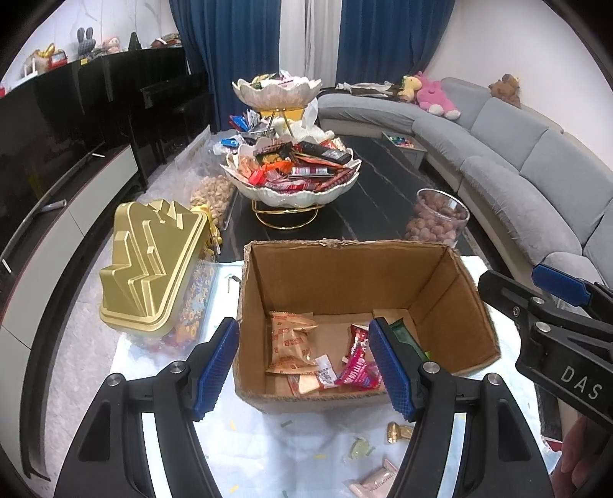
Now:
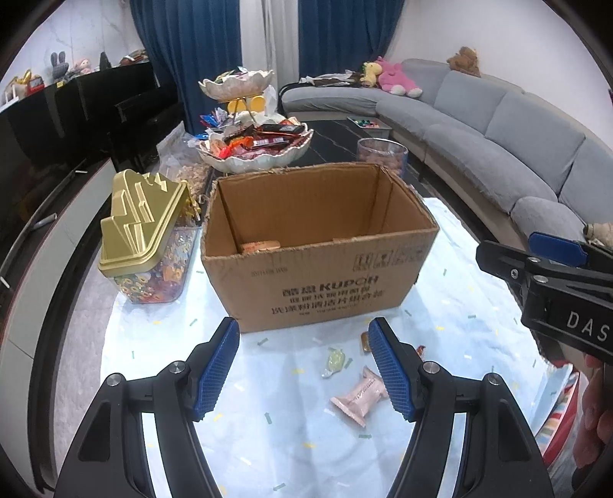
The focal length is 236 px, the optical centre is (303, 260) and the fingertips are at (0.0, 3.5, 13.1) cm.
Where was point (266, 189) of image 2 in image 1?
[312, 261]
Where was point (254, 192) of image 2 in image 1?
[297, 262]
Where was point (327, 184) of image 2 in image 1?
[385, 262]
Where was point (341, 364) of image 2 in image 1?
[364, 452]
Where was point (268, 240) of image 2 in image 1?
[303, 312]
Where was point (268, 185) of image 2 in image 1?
[315, 257]
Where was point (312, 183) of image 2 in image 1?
[368, 259]
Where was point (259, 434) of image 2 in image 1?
out of view
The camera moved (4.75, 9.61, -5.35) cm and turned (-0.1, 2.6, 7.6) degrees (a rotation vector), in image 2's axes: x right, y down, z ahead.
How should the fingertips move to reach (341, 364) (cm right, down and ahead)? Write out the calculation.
Same point in image 1: (364, 452)
Lens distortion: too large to triangulate
Depth by eye ≈ 26.8 cm
Right of the camera ≈ 4.7 cm
Down from the camera ≈ 12.8 cm
Offset = (right, down, depth) - fingertips = (4.7, 12.8, 26.8) - (0.0, 3.5, 13.1) = (4.7, 9.3, 13.7) cm
Is that point where the fingertips would close? no
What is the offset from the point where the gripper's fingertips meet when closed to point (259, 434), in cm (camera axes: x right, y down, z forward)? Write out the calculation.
Same point in image 1: out of view, so can't triangulate
Depth by eye ≈ 21.2 cm
Right of the camera ≈ -5.1 cm
Down from the camera ≈ 20.0 cm
Offset = (right, down, depth) - fingertips = (-5.1, 20.0, 21.2) - (0.0, 3.5, 13.1) = (-5.1, 16.5, 8.1) cm
Is that point where the fingertips would close? no
